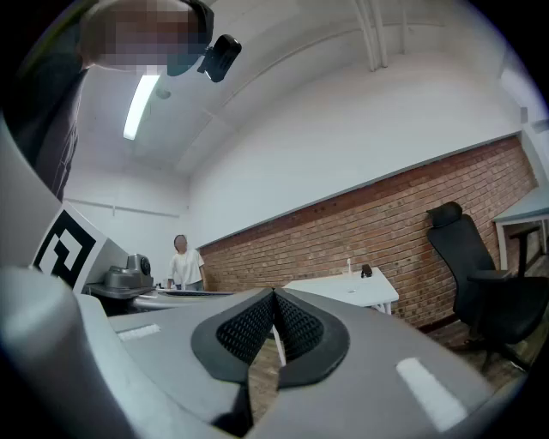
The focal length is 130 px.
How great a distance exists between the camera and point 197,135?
1.808m

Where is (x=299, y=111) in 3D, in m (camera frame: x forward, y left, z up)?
(1.269, -0.296, 1.302)

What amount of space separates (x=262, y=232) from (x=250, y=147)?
116.3 cm

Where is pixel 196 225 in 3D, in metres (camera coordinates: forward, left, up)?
(2.180, 1.438, -0.096)

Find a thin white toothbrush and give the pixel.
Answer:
(348,263)

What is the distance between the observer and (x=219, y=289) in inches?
72.49

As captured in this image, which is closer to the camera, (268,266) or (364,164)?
(364,164)

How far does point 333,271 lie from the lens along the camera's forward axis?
40.31 inches

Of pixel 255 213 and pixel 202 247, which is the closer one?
pixel 255 213

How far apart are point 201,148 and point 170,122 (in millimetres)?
738

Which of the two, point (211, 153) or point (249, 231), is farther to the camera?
point (211, 153)

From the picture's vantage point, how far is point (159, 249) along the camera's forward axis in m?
1.877

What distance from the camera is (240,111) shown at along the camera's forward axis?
160.6 centimetres

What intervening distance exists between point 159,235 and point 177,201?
2.600 feet

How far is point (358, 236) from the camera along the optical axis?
0.957m

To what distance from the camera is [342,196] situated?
1.066 metres

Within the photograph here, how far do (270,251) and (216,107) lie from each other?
215.0 centimetres

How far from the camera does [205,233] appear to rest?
197.2 centimetres
